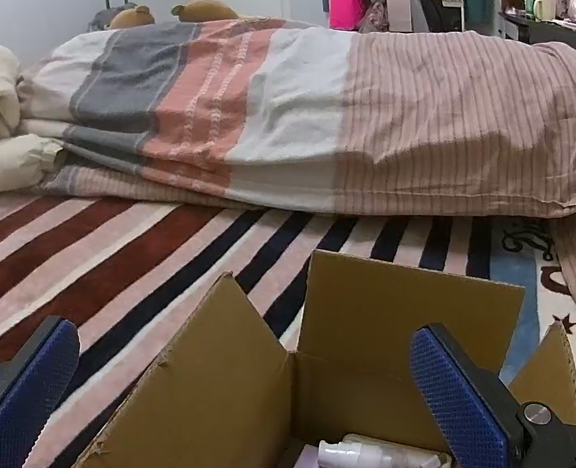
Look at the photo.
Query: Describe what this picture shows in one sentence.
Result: An open cardboard box with a few items inside sits between two dark blue gripper fingers, in front of a striped bed sheet and a folded striped blanket.
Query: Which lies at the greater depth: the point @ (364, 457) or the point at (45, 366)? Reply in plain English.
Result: For the point @ (364, 457) versus the point at (45, 366), the deeper object is the point @ (364, 457).
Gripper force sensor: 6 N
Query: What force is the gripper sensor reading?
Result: 6 N
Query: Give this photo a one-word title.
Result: Bedding
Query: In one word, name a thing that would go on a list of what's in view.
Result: Blanket
